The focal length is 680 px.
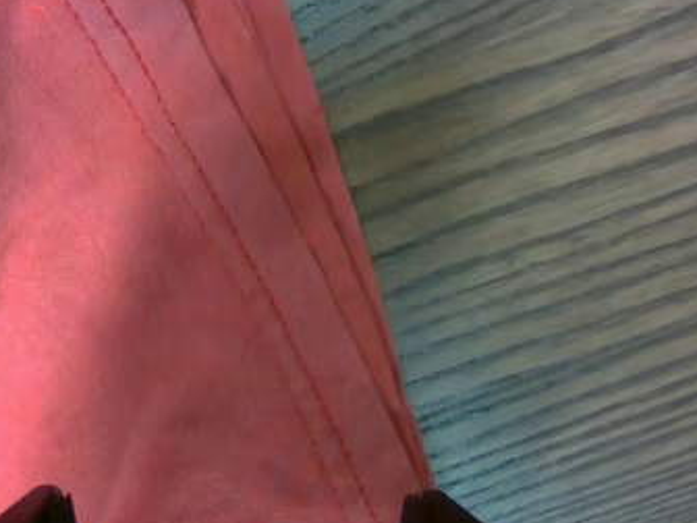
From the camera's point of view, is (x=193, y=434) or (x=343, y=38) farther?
(x=193, y=434)

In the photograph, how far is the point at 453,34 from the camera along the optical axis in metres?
0.140

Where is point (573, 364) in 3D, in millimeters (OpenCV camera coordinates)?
(51, 24, 165)

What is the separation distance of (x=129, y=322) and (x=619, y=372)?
0.114 meters

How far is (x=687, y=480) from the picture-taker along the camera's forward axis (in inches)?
6.98

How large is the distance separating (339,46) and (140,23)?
0.040 meters

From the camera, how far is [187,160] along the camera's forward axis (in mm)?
141

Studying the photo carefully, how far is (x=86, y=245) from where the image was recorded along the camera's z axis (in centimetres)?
14.3

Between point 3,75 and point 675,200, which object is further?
point 675,200

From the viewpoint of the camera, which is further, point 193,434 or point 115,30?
point 193,434

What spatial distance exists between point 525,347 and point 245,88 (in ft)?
0.281

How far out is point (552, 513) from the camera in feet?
0.577

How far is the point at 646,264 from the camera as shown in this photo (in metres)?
0.160

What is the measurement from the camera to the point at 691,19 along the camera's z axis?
0.479ft

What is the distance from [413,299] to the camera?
0.509 ft

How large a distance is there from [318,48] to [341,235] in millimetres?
39

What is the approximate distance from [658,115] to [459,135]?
41 mm

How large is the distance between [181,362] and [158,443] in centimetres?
2.3

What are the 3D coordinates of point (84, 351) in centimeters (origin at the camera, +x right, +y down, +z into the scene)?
(-6.2, 2.1, 15.0)

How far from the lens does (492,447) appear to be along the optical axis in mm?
168

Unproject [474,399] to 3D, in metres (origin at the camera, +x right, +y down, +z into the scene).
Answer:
(0.028, 0.032, 0.164)
